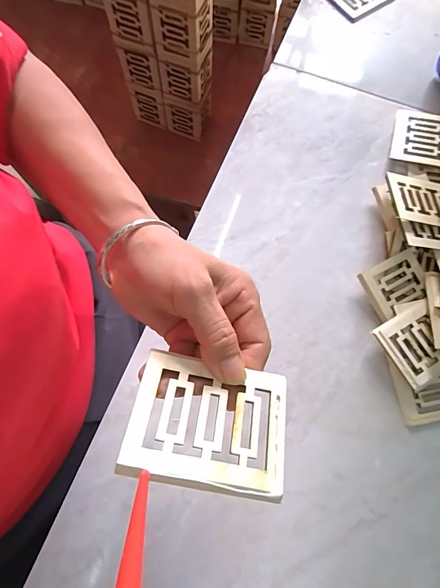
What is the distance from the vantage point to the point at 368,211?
38.4 centimetres

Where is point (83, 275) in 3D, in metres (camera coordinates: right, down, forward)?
(-0.134, -0.018, 0.340)

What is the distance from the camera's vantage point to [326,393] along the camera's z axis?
32.3cm

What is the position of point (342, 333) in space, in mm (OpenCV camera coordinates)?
(124, 40, 342)

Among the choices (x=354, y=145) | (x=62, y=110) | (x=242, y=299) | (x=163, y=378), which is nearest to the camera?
(x=163, y=378)

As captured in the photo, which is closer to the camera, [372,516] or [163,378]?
[163,378]

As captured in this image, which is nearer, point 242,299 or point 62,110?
point 242,299

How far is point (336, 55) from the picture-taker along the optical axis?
446 mm

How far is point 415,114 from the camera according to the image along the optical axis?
41.5 cm

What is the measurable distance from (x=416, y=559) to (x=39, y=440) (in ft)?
1.068

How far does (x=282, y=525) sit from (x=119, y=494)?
0.143 meters

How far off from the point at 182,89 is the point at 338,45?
26.2cm

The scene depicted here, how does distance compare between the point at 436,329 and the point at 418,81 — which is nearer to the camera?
the point at 436,329

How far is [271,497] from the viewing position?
0.163 metres

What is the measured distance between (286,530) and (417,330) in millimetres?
219

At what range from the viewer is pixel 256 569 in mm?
280

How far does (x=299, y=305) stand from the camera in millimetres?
348

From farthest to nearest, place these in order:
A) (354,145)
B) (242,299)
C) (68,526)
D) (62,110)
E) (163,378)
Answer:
(354,145) → (68,526) → (62,110) → (242,299) → (163,378)

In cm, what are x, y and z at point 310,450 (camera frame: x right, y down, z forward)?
(8.4, 14.4, 30.9)

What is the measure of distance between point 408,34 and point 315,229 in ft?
1.067

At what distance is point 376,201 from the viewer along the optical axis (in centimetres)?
38.3

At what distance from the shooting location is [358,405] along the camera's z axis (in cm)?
32.0

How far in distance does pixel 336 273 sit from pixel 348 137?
0.178 m
